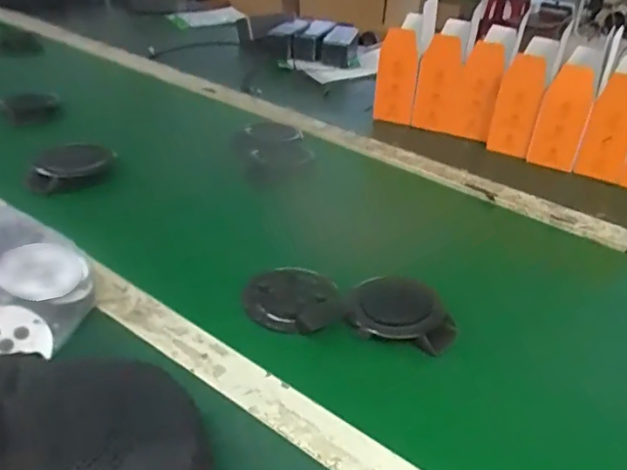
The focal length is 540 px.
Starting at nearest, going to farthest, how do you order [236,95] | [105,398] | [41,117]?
[105,398]
[41,117]
[236,95]

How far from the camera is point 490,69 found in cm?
73.5

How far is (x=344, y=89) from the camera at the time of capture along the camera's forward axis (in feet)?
3.306

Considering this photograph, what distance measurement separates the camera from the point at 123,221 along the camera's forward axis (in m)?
0.848

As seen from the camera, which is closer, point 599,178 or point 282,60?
point 599,178

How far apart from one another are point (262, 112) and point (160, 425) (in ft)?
2.126

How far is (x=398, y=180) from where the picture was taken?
756mm

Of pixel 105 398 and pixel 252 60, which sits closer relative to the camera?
pixel 105 398

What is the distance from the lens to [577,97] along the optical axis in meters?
0.697

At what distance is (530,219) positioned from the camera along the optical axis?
2.151 feet

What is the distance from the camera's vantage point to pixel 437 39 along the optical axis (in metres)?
0.774

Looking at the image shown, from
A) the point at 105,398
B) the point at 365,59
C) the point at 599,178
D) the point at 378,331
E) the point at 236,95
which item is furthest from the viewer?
the point at 365,59

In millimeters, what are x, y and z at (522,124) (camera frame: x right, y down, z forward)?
(300, -159, 757)

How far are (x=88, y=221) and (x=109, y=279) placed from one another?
378 mm

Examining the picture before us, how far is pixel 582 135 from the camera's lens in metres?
0.711

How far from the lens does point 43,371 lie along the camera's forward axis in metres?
0.364

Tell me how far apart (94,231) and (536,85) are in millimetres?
680

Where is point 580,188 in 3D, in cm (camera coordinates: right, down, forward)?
(38.4, -6.7, 75.5)

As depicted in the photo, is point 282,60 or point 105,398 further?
point 282,60

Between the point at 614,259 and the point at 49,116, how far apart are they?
0.807m

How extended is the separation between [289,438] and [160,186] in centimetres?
54.1

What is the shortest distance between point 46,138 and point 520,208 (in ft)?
2.242

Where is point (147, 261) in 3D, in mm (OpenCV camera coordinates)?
(-259, 41, 873)
